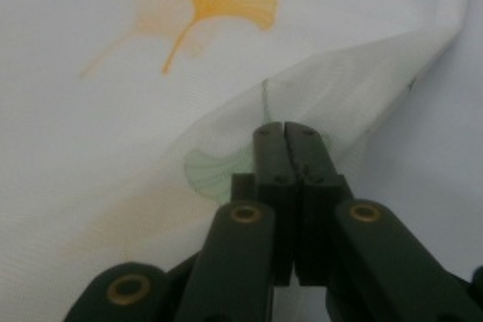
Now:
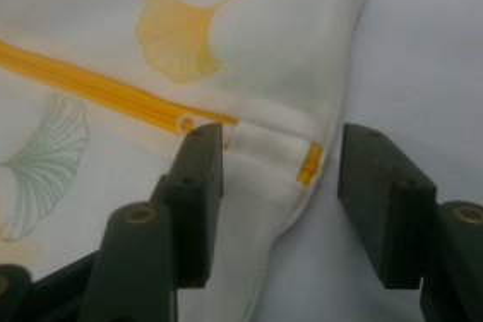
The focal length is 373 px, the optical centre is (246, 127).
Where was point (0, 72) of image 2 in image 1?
out of view
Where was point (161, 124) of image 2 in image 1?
out of view
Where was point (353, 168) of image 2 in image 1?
on the gripper
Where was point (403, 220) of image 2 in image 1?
on the gripper
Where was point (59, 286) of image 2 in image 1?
on the gripper
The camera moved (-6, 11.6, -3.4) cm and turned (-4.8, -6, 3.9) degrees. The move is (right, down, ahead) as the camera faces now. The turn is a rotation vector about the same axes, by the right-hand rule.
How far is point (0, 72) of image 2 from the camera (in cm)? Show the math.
Same point in image 1: out of view, so can't triangulate
Estimated depth ≈ 15.8 cm
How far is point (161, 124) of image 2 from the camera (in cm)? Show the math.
Same point in image 1: out of view, so can't triangulate
Estimated depth ≈ 12.3 cm
